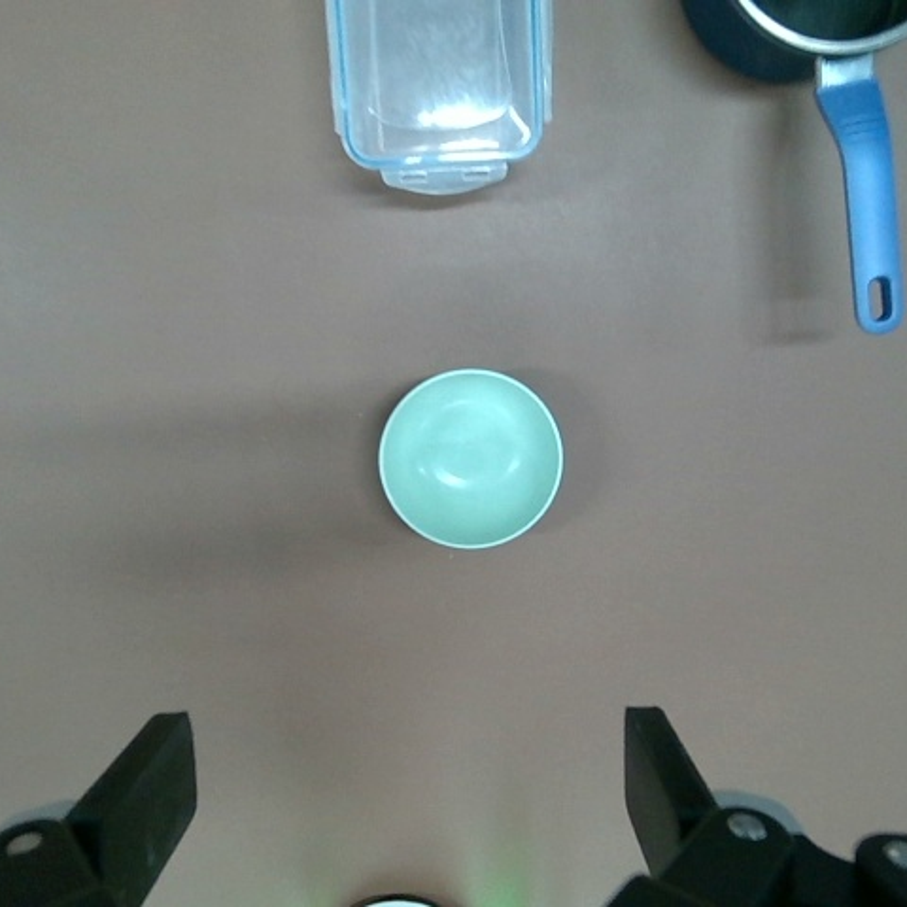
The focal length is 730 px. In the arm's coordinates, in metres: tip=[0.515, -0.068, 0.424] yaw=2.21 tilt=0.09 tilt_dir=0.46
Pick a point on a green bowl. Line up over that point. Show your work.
Green bowl: pixel (473, 444)
Spot straight below the gripper: (447, 425)
Error right in the image ≈ 0.020 m
Error up in the image ≈ -0.016 m
Image right, in the arm's axes = (cos(yaw), sin(yaw)) = (cos(2.21), sin(2.21)) = (-0.597, 0.803)
Image up, in the arm's axes = (-sin(yaw), cos(yaw)) = (-0.803, -0.597)
Move = error right · image right + error up · image up = 0.020 · (-0.597, 0.803) + (-0.016) · (-0.803, -0.597) = (0.001, 0.026) m
Goal = tip + move = (0.515, -0.068) + (0.001, 0.026) = (0.516, -0.042) m
Distance to move = √(0.001² + 0.026²) = 0.026 m
Already lined up (within 0.02 m)? 0.026 ≥ 0.02, so no
